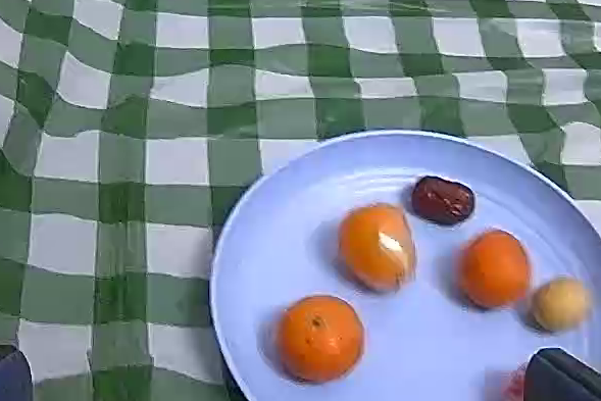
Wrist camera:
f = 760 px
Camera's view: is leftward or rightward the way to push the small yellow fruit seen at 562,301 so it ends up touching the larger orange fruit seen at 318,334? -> Leftward
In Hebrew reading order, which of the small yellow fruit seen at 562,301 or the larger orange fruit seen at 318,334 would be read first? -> The small yellow fruit
